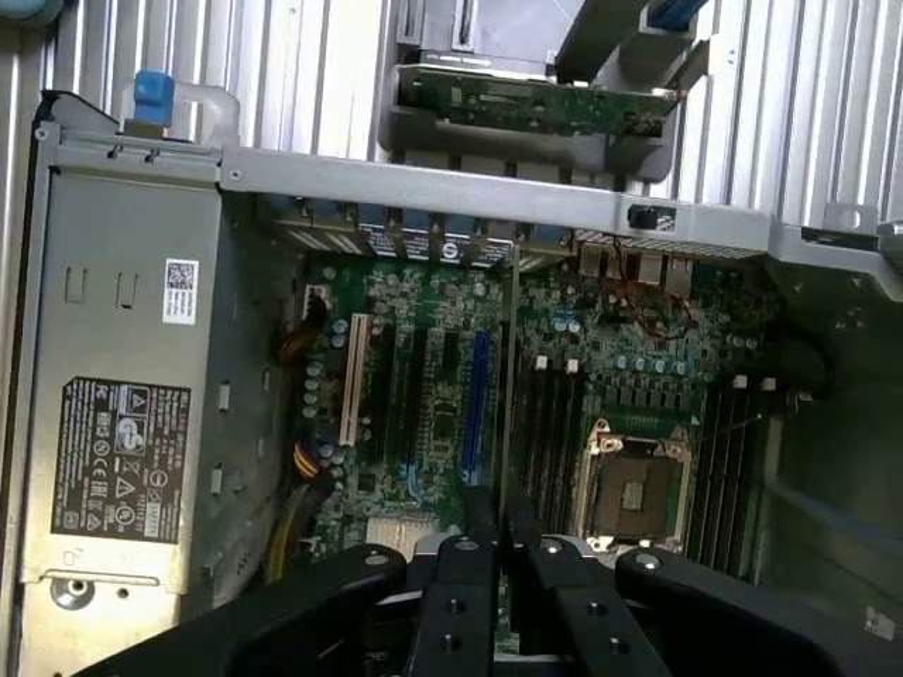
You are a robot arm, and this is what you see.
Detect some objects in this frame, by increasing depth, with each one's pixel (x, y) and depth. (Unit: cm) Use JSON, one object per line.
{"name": "green circuit board", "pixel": [456, 96], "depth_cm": 33.5}
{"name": "green motherboard", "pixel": [402, 398], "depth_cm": 37.5}
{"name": "computer processor", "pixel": [631, 488], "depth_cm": 38.6}

